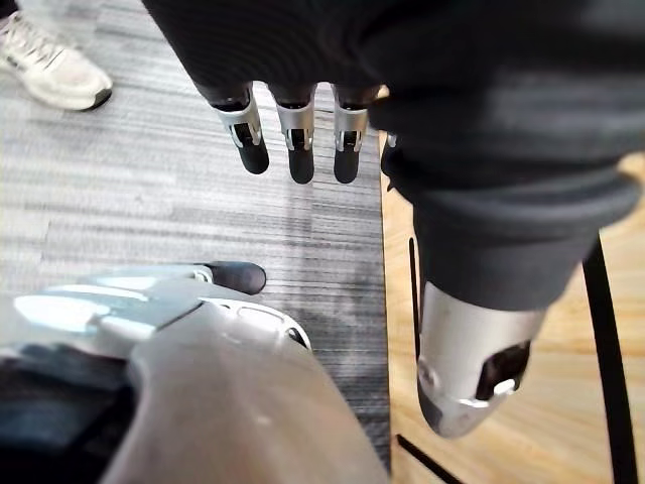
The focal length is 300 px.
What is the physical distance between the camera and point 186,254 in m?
0.576

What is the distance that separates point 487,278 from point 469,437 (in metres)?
0.372

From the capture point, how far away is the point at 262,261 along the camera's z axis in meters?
0.601

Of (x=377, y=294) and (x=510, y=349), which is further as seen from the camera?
(x=377, y=294)

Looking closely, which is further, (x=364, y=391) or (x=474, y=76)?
(x=364, y=391)

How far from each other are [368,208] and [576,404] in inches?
19.76

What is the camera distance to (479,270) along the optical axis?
0.065 m

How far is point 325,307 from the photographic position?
1.970 ft

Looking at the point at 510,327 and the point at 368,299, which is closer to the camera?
the point at 510,327

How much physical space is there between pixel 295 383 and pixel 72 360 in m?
0.095

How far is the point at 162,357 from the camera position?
13.0cm

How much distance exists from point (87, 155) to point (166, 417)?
68.6cm

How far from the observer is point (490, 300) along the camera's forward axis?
0.223ft

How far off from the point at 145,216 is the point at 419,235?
2.075ft

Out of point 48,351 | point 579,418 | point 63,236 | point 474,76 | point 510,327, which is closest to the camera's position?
point 474,76

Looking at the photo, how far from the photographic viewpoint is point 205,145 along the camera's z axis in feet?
2.108

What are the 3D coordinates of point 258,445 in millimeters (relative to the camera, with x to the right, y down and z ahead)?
(-23, 62, 97)

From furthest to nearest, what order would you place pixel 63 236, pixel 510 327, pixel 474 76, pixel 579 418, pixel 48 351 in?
1. pixel 63 236
2. pixel 579 418
3. pixel 48 351
4. pixel 510 327
5. pixel 474 76

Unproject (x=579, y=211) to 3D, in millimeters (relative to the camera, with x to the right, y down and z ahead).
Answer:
(44, -7, 54)

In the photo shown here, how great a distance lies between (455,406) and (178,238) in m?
0.595

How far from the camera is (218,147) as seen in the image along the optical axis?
0.647m

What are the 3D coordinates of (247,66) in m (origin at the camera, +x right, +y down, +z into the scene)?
(-0.022, -0.048, 0.080)

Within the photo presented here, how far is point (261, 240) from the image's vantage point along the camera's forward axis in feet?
2.008
